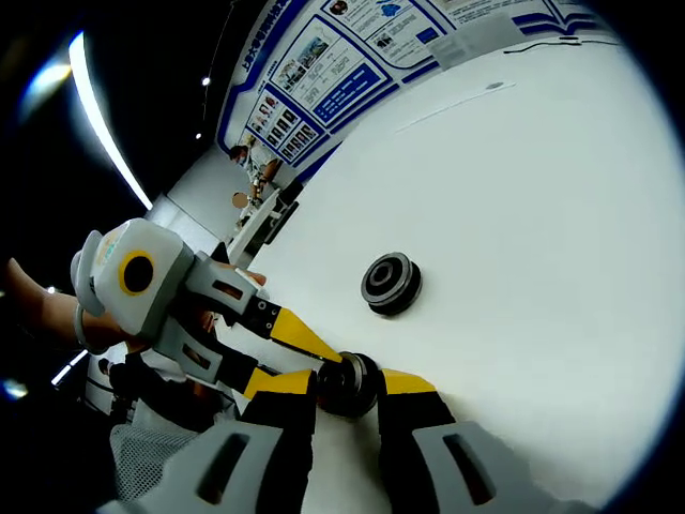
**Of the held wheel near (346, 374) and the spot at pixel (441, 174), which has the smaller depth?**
the held wheel near (346, 374)

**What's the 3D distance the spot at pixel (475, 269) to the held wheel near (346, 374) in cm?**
approximately 10.0 centimetres

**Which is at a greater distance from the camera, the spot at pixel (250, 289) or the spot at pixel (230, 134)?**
the spot at pixel (230, 134)

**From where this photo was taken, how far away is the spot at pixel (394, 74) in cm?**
approximately 151.9 centimetres

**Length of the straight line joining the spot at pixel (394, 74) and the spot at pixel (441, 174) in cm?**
approximately 215.6 centimetres

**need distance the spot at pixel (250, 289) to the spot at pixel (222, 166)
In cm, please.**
approximately 495.6 centimetres

